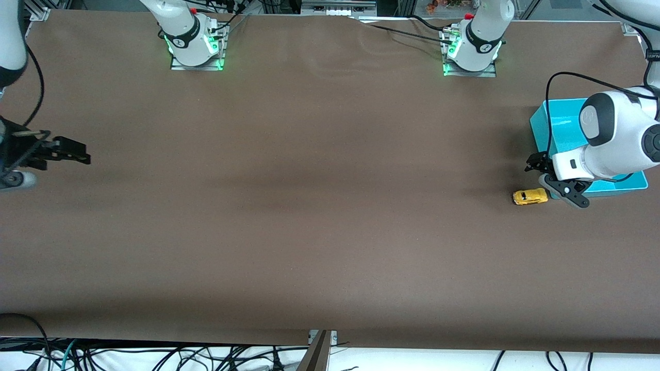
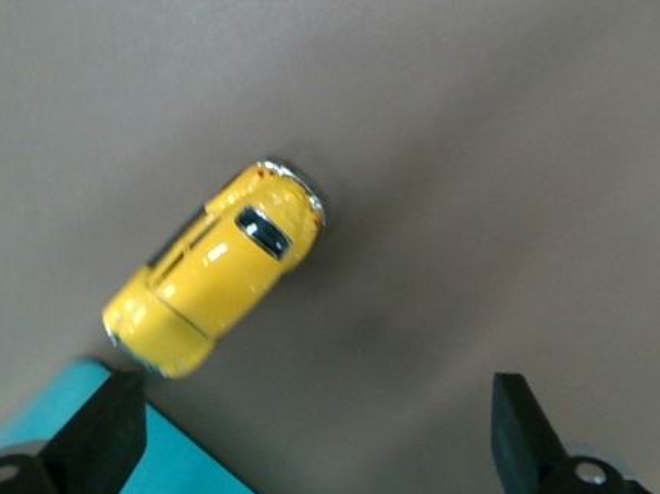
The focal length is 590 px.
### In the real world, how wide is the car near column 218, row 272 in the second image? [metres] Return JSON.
{"answer_m": 0.044}

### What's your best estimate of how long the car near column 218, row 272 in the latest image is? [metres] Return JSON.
{"answer_m": 0.101}

